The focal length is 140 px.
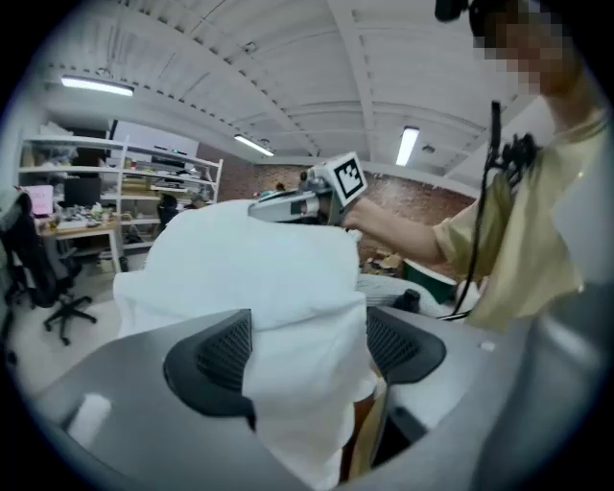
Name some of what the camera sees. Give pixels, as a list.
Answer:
- white cloth (307, 326)

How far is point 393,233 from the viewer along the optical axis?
0.775ft

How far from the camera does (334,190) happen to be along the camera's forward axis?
19.5cm

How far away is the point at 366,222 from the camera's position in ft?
0.752

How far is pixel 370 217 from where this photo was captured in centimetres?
22.8

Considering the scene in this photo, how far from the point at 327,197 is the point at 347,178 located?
0.135ft

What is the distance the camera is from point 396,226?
0.235 meters

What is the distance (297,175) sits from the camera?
3560 mm

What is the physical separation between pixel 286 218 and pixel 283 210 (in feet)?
0.037

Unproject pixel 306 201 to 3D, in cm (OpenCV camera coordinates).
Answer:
(0.0, -5.7, 19.7)

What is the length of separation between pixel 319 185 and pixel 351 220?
77 millimetres

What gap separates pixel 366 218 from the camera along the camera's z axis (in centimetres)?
22.8

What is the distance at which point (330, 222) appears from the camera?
205 mm

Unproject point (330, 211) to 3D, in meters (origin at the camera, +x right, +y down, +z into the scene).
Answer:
(0.034, -0.044, 0.201)
